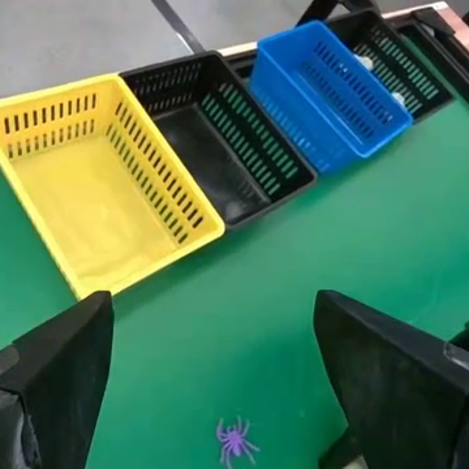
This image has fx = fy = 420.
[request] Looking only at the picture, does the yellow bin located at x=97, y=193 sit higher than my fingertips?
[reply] yes
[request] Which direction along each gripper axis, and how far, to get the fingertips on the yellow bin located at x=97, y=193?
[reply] left by 7.3cm; down by 2.3cm; forward by 22.8cm
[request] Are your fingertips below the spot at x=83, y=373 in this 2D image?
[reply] no
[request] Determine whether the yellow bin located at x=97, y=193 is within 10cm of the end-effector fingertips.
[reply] no
